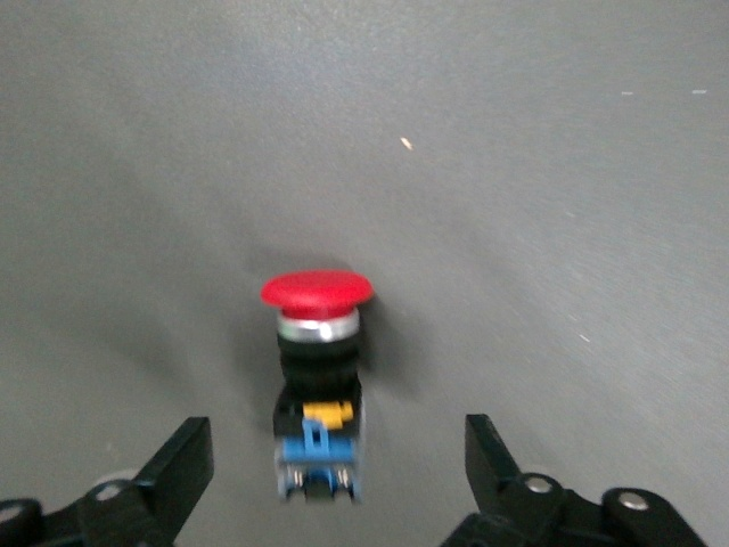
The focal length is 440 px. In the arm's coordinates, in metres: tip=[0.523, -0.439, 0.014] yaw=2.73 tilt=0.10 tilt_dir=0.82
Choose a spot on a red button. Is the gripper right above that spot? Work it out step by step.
Red button: at (320, 295)
Going straight down, the gripper lands at: (340, 445)
Gap right in the picture ≈ -0.004 m
Gap up in the picture ≈ 0.058 m
Picture right, in the arm's axes = (cos(yaw), sin(yaw)) = (cos(2.73), sin(2.73)) = (-0.916, 0.400)
Picture up, in the arm's axes = (-sin(yaw), cos(yaw)) = (-0.400, -0.916)
Move = gap right · picture right + gap up · picture up = -0.004 · (-0.916, 0.400) + 0.058 · (-0.400, -0.916) = (-0.020, -0.055) m
Target = tip + move = (0.523, -0.439) + (-0.020, -0.055) = (0.503, -0.494) m
Distance to move = √((-0.020)² + (-0.055)²) = 0.059 m
Lined up (within 0.02 m)? 0.059 ≥ 0.02, so no
